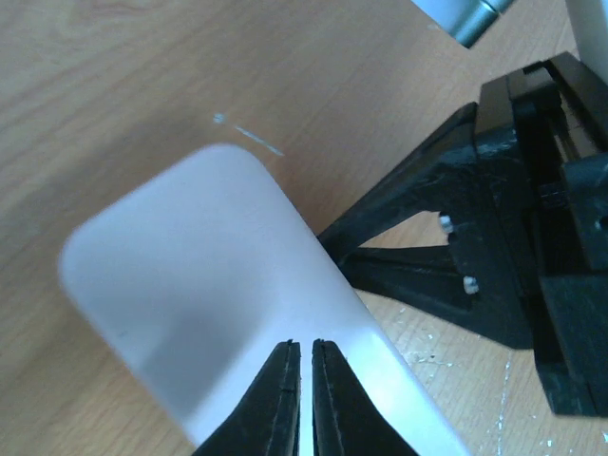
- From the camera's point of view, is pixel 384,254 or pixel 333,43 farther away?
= pixel 333,43
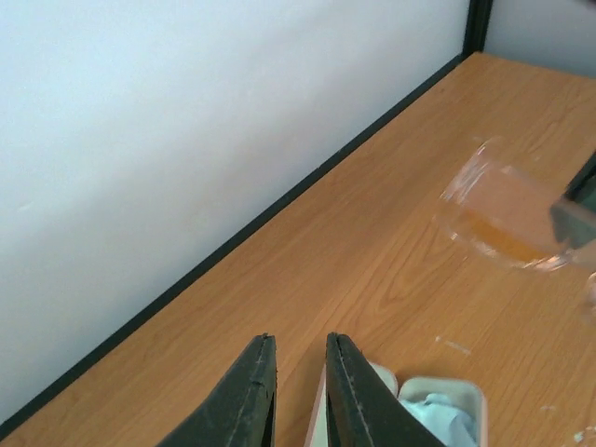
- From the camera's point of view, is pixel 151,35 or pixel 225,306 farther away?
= pixel 225,306
